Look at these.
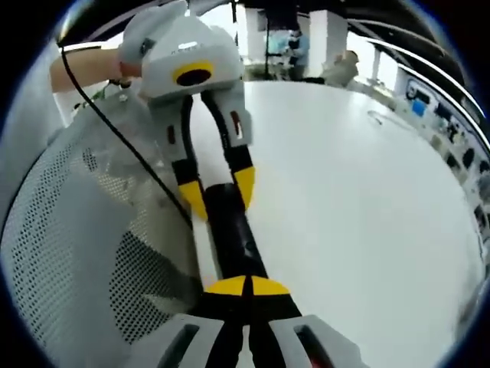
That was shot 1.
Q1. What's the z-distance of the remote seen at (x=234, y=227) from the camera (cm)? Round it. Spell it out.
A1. fifteen centimetres

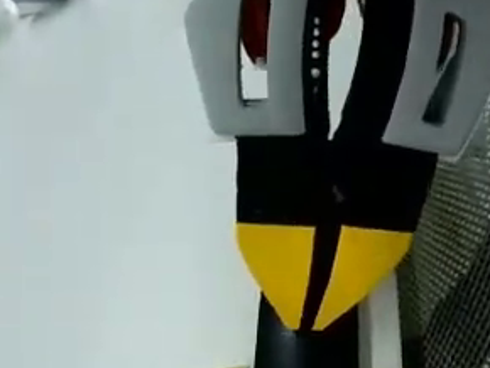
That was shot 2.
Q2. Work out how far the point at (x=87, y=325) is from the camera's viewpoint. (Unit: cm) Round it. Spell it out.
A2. fifteen centimetres

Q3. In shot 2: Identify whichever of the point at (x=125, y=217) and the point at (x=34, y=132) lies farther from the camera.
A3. the point at (x=34, y=132)

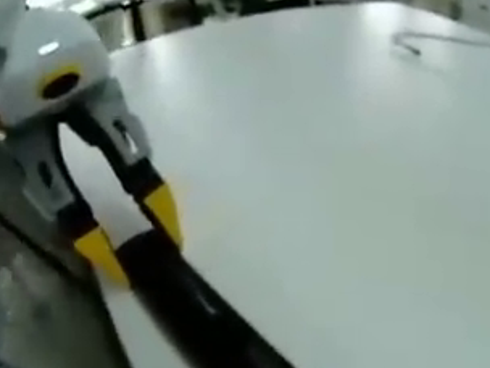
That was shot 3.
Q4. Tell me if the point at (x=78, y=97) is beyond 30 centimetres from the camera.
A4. nope

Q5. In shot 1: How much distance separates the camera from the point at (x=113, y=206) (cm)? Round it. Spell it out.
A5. fourteen centimetres

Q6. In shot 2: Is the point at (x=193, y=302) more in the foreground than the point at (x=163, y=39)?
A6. yep

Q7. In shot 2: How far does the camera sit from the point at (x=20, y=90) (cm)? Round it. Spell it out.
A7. thirty-one centimetres

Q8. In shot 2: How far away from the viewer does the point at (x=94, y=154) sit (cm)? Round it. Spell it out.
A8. twenty-two centimetres

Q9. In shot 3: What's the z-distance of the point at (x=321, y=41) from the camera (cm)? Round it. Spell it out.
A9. sixty-two centimetres

